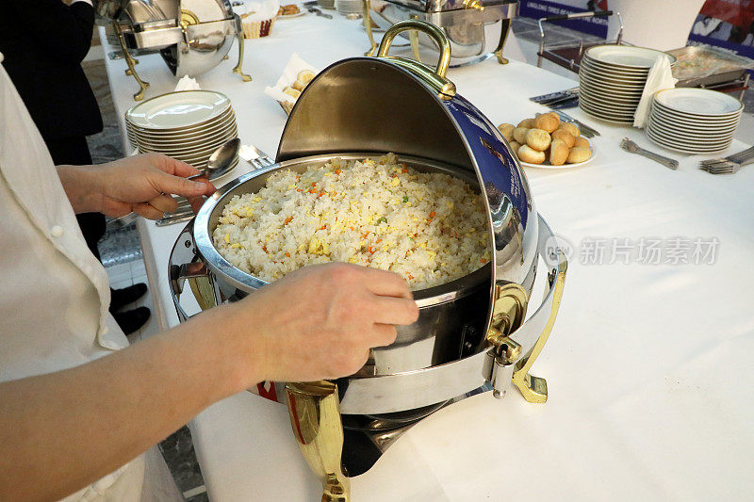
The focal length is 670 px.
Query: does the camera sit more than 10 feet from the point at (13,25)
(Y/N)
Result: N.
Query: depth of the white dinner plate at (187,129)
Use feet.
Result: 4.1
Query: Does the metal fork at (647,153) lie farther from the camera than the point at (648,274)? (Y/N)
Result: Y.
Query: What's the distance from my viewpoint to the white plate with bread rolls at (548,142) in feet?
Result: 4.2
Query: Find out if the point at (349,387) is farther than 5 feet from the camera
(Y/N)
Result: N.
Query: If you stretched a string from the point at (684,154) straight to the white dinner plate at (187,129), how long would it be in feet?
Result: 3.2
Query: What's the depth to the point at (684,154) in feet?
Result: 4.3
